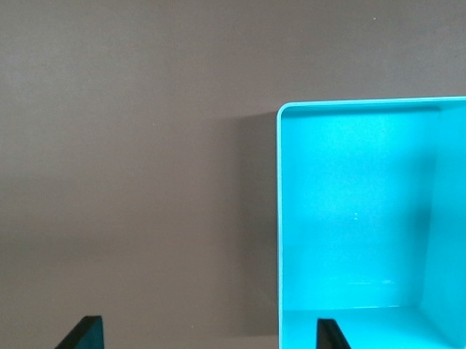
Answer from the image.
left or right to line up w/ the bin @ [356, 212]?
Right.

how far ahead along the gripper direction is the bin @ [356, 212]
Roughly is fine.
About 35 cm.

